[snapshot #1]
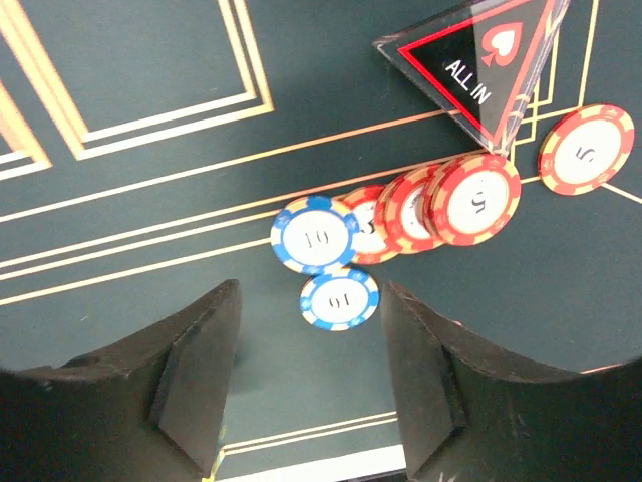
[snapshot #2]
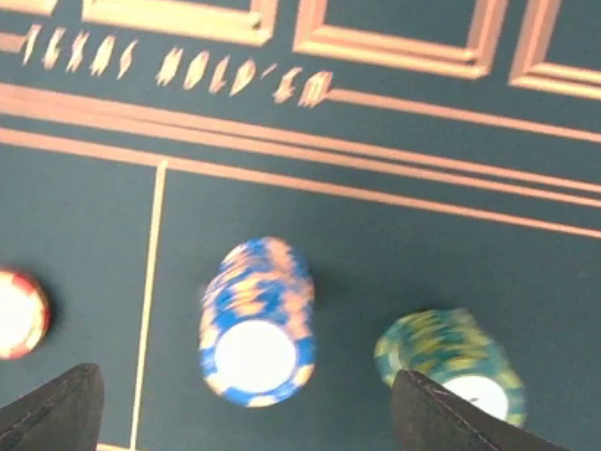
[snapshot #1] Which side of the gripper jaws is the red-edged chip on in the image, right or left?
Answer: right
